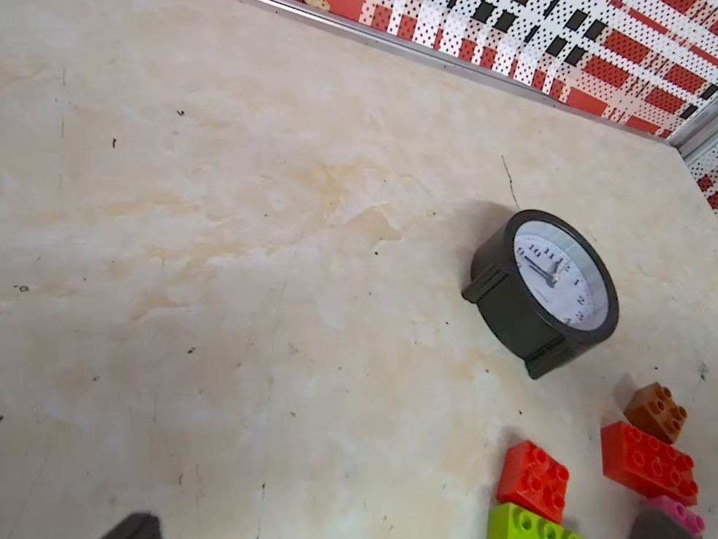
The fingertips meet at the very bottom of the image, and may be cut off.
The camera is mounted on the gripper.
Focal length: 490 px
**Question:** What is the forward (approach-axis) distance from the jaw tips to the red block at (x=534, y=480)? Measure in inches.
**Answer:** 5.2 inches

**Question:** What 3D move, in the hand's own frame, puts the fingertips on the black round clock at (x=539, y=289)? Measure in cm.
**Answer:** right: 10.6 centimeters; down: 9.1 centimeters; forward: 24.5 centimeters

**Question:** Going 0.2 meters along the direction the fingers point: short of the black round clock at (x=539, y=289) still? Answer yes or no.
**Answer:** yes

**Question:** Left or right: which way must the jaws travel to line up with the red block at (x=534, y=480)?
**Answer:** right

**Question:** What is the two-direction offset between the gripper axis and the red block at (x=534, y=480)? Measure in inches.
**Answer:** right: 3.1 inches; down: 5.6 inches

